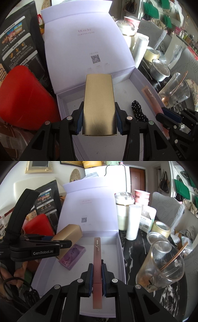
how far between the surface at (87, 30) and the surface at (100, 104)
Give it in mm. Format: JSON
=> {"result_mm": 183}
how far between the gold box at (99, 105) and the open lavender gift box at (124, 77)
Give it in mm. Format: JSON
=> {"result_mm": 144}
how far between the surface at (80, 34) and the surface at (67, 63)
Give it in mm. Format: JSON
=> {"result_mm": 85}
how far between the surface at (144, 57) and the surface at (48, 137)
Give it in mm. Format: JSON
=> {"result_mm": 445}
